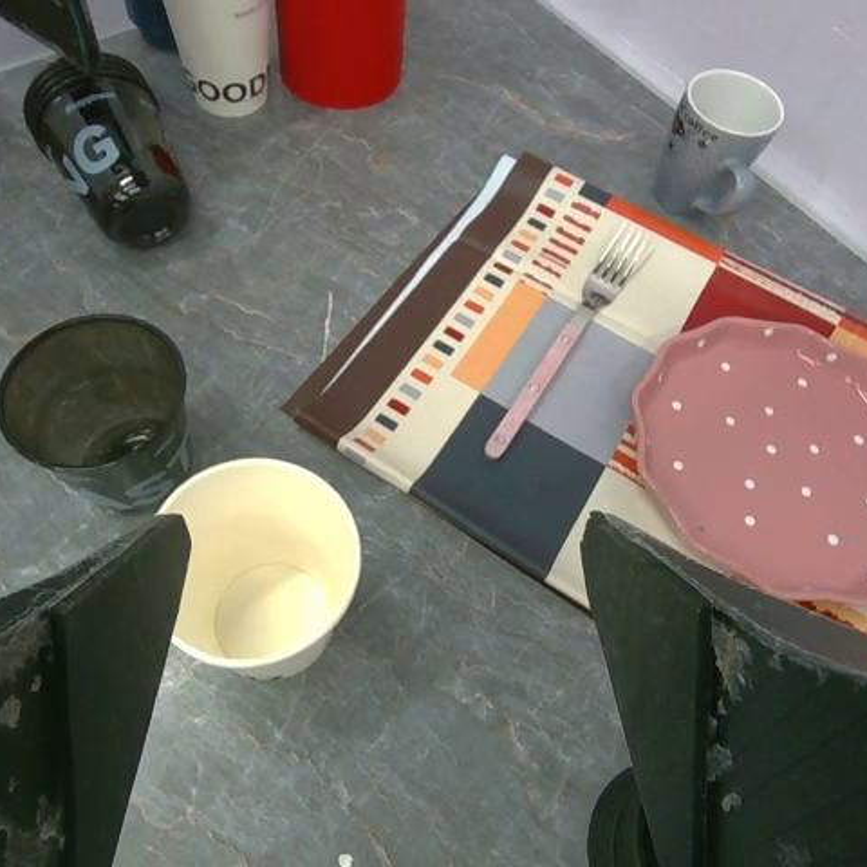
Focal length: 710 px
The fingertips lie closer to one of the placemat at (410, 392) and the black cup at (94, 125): the placemat.
